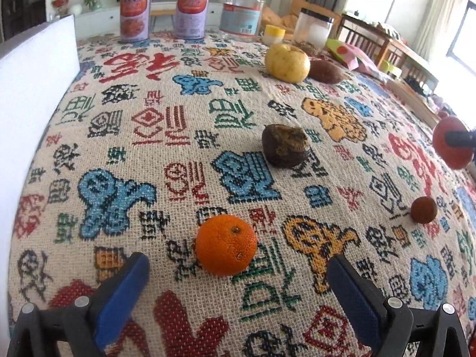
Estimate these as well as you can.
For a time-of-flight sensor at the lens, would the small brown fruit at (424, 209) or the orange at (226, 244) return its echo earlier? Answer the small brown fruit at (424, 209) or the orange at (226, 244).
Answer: The orange.
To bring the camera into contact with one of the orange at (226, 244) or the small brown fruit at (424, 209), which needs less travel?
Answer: The orange.
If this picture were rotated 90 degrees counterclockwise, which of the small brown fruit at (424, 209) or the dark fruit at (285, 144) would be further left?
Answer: The dark fruit.
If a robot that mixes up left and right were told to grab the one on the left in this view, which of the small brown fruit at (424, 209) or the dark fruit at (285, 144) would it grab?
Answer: The small brown fruit.
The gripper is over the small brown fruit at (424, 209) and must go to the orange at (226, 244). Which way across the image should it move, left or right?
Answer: Left.
